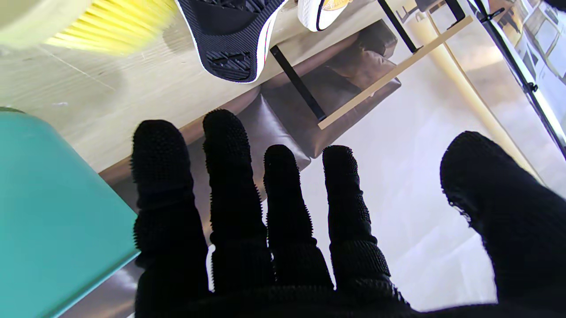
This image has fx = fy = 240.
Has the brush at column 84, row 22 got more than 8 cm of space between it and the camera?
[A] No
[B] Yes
B

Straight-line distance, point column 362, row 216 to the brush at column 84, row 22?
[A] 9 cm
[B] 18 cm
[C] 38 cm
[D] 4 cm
B

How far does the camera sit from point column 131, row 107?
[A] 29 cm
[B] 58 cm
A

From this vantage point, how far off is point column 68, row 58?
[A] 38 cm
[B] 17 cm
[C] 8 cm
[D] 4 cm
B

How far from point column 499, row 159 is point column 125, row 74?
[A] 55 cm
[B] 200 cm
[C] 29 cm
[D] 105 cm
C

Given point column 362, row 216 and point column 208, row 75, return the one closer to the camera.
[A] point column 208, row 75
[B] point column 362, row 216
B

